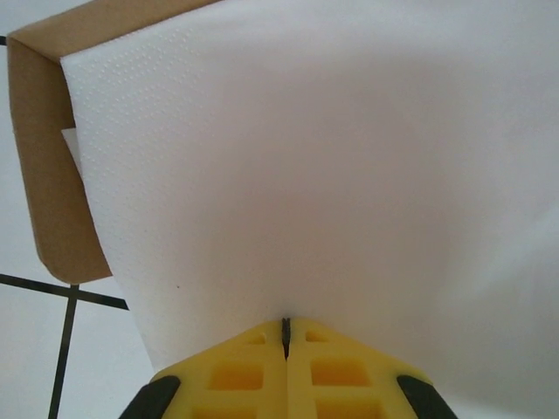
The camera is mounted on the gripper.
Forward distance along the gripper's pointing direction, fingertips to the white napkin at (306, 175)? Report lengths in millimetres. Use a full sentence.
Only counting the approach direction, the white napkin at (306, 175) is forward of the fingertip plane by 14 millimetres.
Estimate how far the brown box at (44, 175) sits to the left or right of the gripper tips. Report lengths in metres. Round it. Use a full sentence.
Measured left/right from the fingertips, the brown box at (44, 175) sits 0.06 metres to the left.
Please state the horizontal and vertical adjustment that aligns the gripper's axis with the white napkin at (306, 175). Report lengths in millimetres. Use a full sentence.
Aligning the claw with the white napkin at (306, 175) in gripper coordinates takes 5 millimetres to the right and 42 millimetres up.
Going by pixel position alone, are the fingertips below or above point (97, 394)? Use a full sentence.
The fingertips appear above point (97, 394) in the image.
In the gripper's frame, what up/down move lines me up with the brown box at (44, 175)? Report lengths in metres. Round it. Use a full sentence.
The up/down move of the end effector in its own frame that lines it up with the brown box at (44, 175) is 0.04 metres up.
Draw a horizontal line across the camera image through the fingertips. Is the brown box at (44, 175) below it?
No.
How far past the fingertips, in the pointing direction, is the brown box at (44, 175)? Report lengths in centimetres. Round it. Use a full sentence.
To be level with the brown box at (44, 175), the gripper must still advance 1 centimetre.
